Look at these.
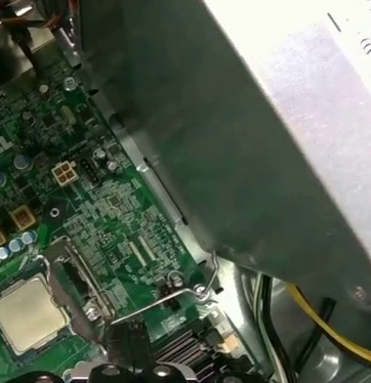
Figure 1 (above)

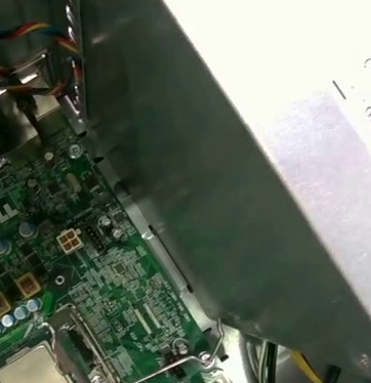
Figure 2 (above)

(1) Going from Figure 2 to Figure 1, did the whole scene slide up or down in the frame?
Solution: up
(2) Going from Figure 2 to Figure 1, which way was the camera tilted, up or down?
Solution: down
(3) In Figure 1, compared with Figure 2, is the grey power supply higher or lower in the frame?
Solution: higher
